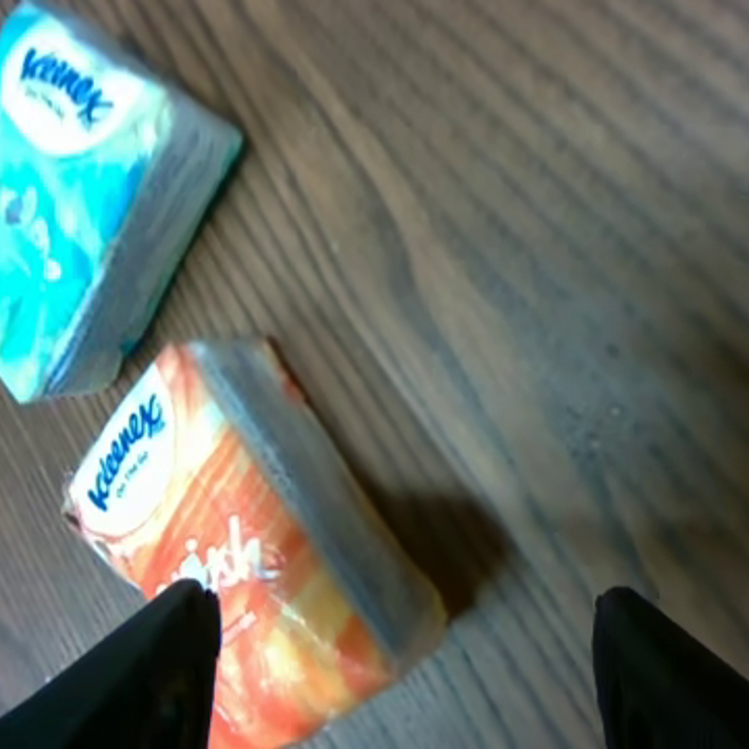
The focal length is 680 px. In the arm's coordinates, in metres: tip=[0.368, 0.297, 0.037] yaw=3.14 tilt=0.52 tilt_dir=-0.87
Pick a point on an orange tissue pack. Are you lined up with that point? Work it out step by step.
Orange tissue pack: at (250, 573)
Where the gripper would land: (494, 537)
Error right in the picture ≈ -0.037 m
Error up in the picture ≈ -0.001 m
Picture right, in the arm's axes = (cos(yaw), sin(yaw)) = (cos(3.14), sin(3.14)) = (-1.000, 0.002)
Picture up, in the arm's axes = (-sin(yaw), cos(yaw)) = (-0.002, -1.000)
Move = error right * picture right + error up * picture up = -0.037 * (-1.000, 0.002) + (-0.001) * (-0.002, -1.000) = (0.037, 0.001) m
Target = tip + move = (0.368, 0.297) + (0.037, 0.001) = (0.405, 0.298) m
Length of the move = sqrt(0.037^2 + 0.001^2) = 0.037 m
Lined up (within 0.02 m)? 0.037 >= 0.02, so no
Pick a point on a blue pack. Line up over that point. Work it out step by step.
Blue pack: at (63, 198)
Where the gripper would land: (494, 537)
Error right in the picture ≈ -0.084 m
Error up in the picture ≈ 0.068 m
Picture right, in the arm's axes = (cos(yaw), sin(yaw)) = (cos(3.14), sin(3.14)) = (-1.000, 0.002)
Picture up, in the arm's axes = (-sin(yaw), cos(yaw)) = (-0.002, -1.000)
Move = error right * picture right + error up * picture up = -0.084 * (-1.000, 0.002) + 0.068 * (-0.002, -1.000) = (0.084, -0.068) m
Target = tip + move = (0.368, 0.297) + (0.084, -0.068) = (0.452, 0.229) m
Length of the move = sqrt(0.084^2 + (-0.068)^2) = 0.108 m
Already lined up (within 0.02 m)? 0.108 >= 0.02, so no
